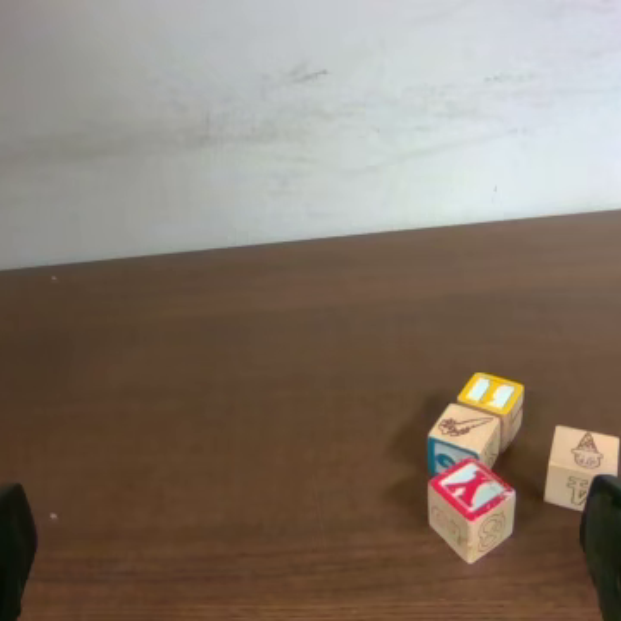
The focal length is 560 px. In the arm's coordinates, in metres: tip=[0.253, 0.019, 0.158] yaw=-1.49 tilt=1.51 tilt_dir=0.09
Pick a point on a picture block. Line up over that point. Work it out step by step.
Picture block: at (461, 430)
Going straight down, the gripper lands: below the picture
Error right in the picture ≈ 0.064 m
Error up in the picture ≈ 0.163 m
Picture right, in the arm's axes = (cos(yaw), sin(yaw)) = (cos(-1.49), sin(-1.49)) = (0.081, -0.997)
Picture up, in the arm's axes = (-sin(yaw), cos(yaw)) = (0.997, 0.081)
Move = error right × picture right + error up × picture up = 0.064 × (0.081, -0.997) + 0.163 × (0.997, 0.081) = (0.168, -0.051) m
Goal = tip + move = (0.253, 0.019) + (0.168, -0.051) = (0.421, -0.032) m
Length of the move = √(0.168² + (-0.051)²) = 0.176 m
Already lined up (within 0.02 m)? 0.176 ≥ 0.02, so no
